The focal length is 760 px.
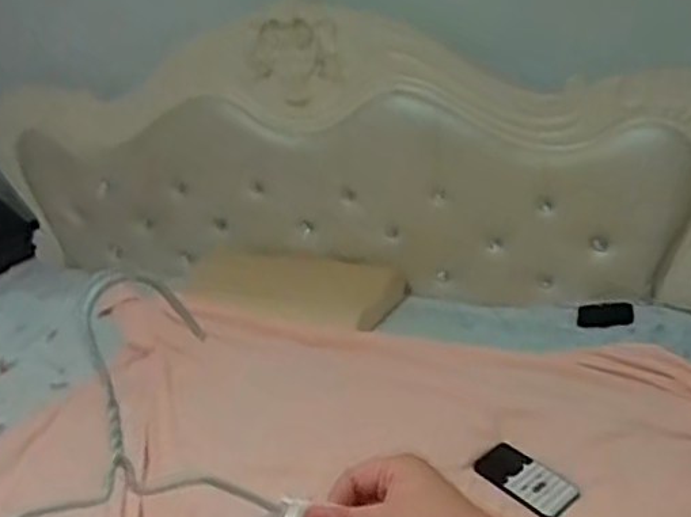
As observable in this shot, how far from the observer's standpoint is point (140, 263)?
185.0 centimetres

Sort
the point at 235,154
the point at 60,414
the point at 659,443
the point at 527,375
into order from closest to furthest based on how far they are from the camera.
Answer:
the point at 659,443 → the point at 527,375 → the point at 60,414 → the point at 235,154

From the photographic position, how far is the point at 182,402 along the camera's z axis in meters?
1.327

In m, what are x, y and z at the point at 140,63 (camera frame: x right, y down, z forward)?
(-0.427, -0.409, 1.645)

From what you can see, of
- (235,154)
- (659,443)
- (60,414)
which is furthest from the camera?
(235,154)

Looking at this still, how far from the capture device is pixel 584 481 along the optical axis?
1089mm

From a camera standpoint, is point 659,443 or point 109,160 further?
point 109,160

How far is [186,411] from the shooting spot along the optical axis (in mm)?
1283

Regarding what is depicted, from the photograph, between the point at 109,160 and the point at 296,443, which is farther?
the point at 109,160

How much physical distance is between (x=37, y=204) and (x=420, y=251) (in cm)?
96.7

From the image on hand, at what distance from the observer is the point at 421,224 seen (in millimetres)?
1515

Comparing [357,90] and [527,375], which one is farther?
[357,90]

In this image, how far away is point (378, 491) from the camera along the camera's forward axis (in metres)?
0.460

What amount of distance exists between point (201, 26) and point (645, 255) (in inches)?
38.62

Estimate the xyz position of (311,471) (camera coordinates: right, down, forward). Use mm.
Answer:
(-54, 341, 1217)

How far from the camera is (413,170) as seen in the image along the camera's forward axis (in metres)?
1.480

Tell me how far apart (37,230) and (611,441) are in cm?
146.2

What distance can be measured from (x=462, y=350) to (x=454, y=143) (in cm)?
39.9

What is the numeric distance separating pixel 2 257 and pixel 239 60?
834mm

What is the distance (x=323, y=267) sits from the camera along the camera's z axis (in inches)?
64.44

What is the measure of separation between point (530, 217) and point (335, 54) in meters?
0.476

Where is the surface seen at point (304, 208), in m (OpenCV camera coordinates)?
(-0.083, -0.104, 1.595)

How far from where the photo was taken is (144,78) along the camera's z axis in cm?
166.5
